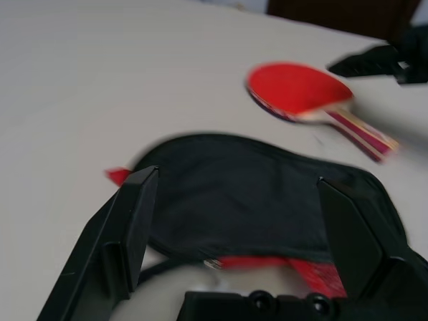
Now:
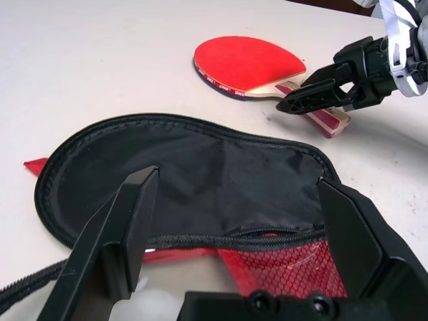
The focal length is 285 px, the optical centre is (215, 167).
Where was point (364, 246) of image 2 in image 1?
on the gripper
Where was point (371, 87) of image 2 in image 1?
moved
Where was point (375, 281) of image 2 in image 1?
on the gripper
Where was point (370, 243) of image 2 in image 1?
on the gripper
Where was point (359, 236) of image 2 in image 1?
on the gripper
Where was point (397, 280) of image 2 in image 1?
on the gripper
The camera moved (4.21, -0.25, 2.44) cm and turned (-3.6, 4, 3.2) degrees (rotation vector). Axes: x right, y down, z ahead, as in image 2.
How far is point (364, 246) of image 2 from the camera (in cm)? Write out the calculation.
In image 1: it moves with the camera, so can't triangulate
Depth by eye ≈ 8.6 cm
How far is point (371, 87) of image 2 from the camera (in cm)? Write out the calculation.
In image 1: it moved, so can't triangulate
Depth by eye ≈ 25.9 cm
